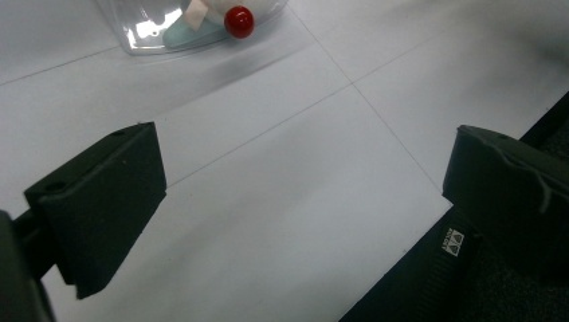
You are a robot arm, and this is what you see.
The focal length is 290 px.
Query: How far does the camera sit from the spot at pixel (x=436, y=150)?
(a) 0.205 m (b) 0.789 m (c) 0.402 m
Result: (a) 0.205 m
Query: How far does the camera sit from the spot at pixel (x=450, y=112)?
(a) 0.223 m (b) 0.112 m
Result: (a) 0.223 m
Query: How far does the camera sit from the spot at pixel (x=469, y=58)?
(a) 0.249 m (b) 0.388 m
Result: (a) 0.249 m
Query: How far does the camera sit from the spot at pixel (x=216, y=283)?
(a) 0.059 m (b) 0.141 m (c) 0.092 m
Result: (b) 0.141 m
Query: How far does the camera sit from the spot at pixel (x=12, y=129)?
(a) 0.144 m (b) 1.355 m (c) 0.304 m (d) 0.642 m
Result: (a) 0.144 m
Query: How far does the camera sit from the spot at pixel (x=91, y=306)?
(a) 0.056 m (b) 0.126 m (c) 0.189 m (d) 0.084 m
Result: (b) 0.126 m
